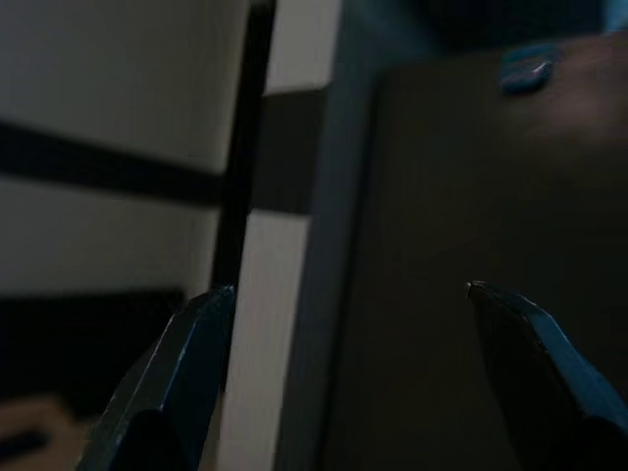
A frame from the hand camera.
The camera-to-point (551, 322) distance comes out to 8 cm.
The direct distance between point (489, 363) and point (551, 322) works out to 2 cm.
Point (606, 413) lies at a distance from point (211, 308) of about 8 cm.
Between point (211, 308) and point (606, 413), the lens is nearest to point (606, 413).
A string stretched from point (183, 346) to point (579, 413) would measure 7 cm.
